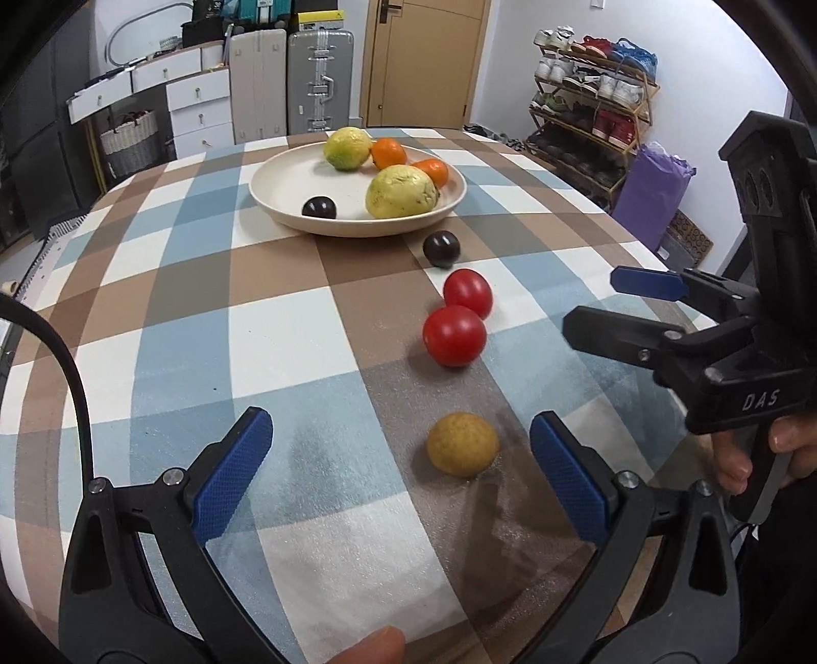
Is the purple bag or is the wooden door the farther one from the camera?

The wooden door

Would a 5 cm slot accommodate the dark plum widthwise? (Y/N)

Y

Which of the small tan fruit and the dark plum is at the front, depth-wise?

The small tan fruit

